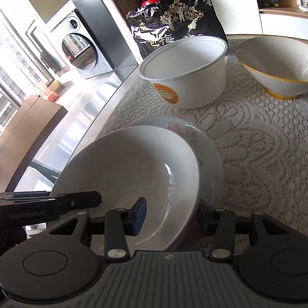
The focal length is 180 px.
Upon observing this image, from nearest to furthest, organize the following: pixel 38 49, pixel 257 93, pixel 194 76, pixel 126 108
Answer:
pixel 194 76, pixel 257 93, pixel 126 108, pixel 38 49

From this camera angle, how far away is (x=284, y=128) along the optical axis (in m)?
0.19

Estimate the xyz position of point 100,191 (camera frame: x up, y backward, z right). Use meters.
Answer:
(-0.040, -0.185, -0.059)

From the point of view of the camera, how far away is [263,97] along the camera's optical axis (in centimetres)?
22.9

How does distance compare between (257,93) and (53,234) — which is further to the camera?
(257,93)

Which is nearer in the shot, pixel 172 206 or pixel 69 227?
pixel 69 227

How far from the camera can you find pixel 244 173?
18.3 cm

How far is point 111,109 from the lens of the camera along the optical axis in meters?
1.23

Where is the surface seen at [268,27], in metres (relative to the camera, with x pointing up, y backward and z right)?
(1.099, -0.958, 0.929)

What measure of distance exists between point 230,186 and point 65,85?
2.84 metres

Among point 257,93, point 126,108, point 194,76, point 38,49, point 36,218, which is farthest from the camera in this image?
point 38,49

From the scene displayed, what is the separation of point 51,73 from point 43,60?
0.937 ft

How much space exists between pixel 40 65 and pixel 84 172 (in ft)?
9.58

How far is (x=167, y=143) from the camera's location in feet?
0.53

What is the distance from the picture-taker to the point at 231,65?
0.30 meters

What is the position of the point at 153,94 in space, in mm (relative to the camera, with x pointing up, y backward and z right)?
(122, -347, -3)

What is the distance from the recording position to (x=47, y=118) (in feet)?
0.84

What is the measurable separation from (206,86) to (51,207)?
0.773 ft

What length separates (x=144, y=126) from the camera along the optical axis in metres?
0.17

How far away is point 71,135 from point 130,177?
131.5 centimetres

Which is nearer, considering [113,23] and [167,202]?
[167,202]

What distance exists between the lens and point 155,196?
17.1cm

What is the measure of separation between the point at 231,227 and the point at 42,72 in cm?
308.8
